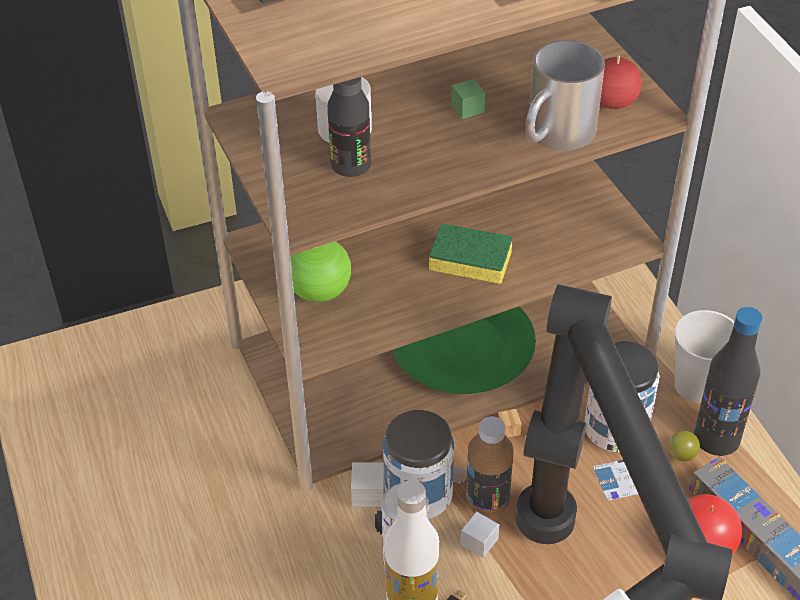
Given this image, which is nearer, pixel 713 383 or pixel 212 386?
pixel 713 383

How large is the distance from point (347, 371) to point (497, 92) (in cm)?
45.4

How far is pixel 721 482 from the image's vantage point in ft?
5.361

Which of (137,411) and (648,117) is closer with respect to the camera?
(648,117)

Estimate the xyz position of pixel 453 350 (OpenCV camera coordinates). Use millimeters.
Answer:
(73, 69, 1822)

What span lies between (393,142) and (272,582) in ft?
1.769

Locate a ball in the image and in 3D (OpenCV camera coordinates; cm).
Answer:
(684,446), at (35.7, 18.4, 167.9)

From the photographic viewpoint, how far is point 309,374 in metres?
1.538

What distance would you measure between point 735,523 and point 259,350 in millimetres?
670

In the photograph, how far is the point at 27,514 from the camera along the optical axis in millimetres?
1661

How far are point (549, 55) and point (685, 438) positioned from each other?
1.720ft

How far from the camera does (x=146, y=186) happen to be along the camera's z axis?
272.3 centimetres

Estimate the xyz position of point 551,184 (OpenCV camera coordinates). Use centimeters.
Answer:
(19.9, -15.1, 175.5)

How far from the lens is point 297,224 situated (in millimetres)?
1414

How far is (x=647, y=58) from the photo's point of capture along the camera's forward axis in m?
3.534

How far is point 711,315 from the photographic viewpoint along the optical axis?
174.6 cm

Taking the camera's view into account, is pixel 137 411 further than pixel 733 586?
Yes

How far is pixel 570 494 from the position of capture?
5.352 ft
